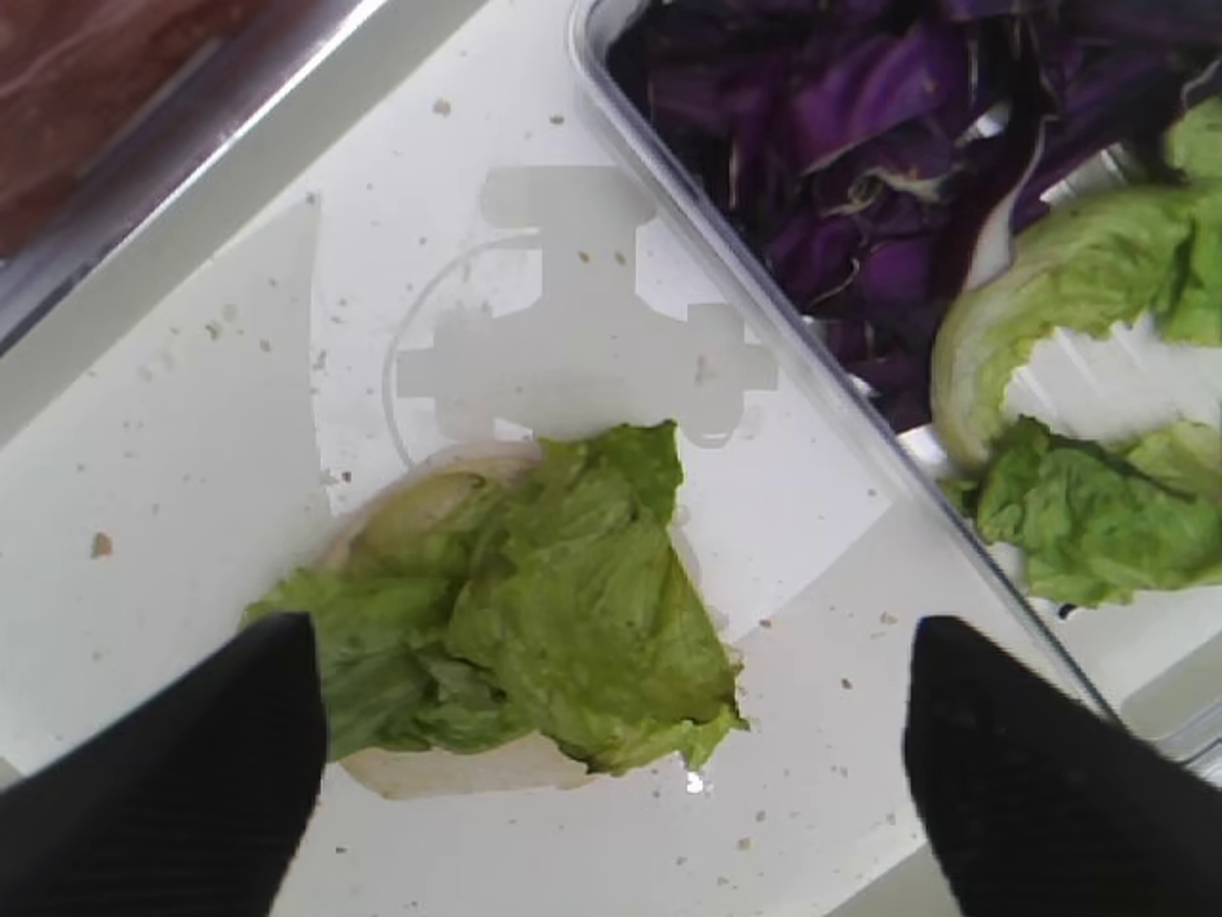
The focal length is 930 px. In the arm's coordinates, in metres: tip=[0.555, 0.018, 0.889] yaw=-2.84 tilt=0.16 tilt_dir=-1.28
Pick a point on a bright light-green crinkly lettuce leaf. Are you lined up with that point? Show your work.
Bright light-green crinkly lettuce leaf: pixel (493, 612)
Spot straight below the gripper: (611, 506)
Error right in the picture ≈ -0.024 m
Error up in the picture ≈ -0.021 m
Picture right, in the arm's axes = (cos(yaw), sin(yaw)) = (cos(-2.84), sin(-2.84)) = (-0.955, -0.297)
Picture up, in the arm's axes = (-sin(yaw), cos(yaw)) = (0.297, -0.955)
Move = error right × picture right + error up × picture up = -0.024 × (-0.955, -0.297) + (-0.021) × (0.297, -0.955) = (0.017, 0.027) m
Goal = tip + move = (0.555, 0.018) + (0.017, 0.027) = (0.572, 0.045) m
Length of the move = √(0.017² + 0.027²) = 0.032 m
Lined up (within 0.02 m)? 0.032 ≥ 0.02, so no
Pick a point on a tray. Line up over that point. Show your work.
Tray: pixel (1148, 658)
Spot straight below the gripper: (611, 506)
Error right in the picture ≈ 0.141 m
Error up in the picture ≈ -0.052 m
Picture right, in the arm's axes = (cos(yaw), sin(yaw)) = (cos(-2.84), sin(-2.84)) = (-0.955, -0.297)
Picture up, in the arm's axes = (-sin(yaw), cos(yaw)) = (0.297, -0.955)
Move = error right × picture right + error up × picture up = 0.141 × (-0.955, -0.297) + (-0.052) × (0.297, -0.955) = (-0.150, 0.008) m
Goal = tip + move = (0.555, 0.018) + (-0.150, 0.008) = (0.405, 0.026) m
Length of the move = √((-0.150)² + 0.008²) = 0.150 m
Lined up before the move (within 0.02 m)? 0.150 ≥ 0.02, so no
